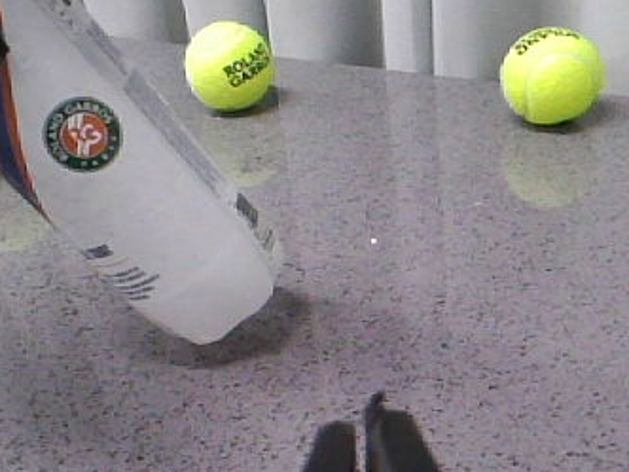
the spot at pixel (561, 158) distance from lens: 601 millimeters.
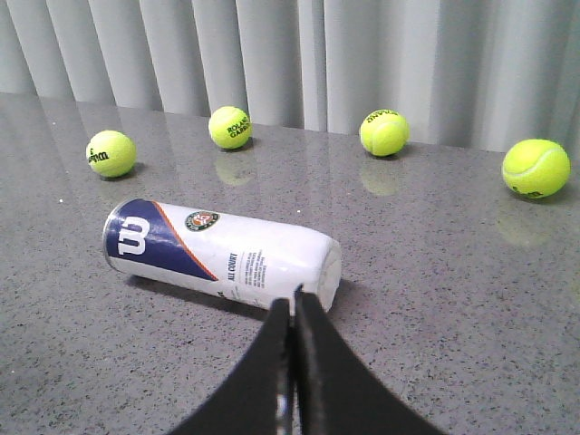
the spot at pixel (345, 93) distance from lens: 715 millimeters.
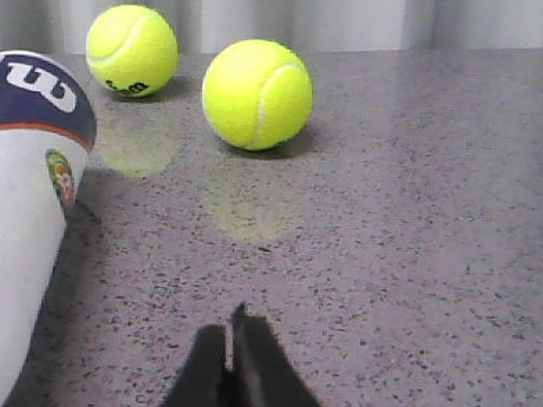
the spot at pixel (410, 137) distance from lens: 446 millimeters.
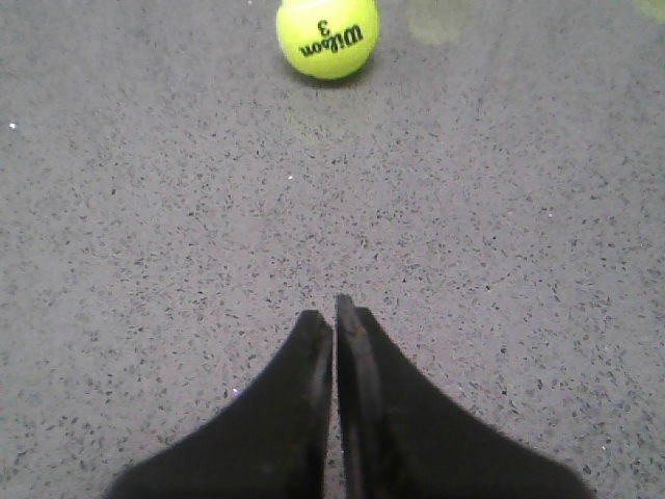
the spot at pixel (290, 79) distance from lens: 362 millimeters.
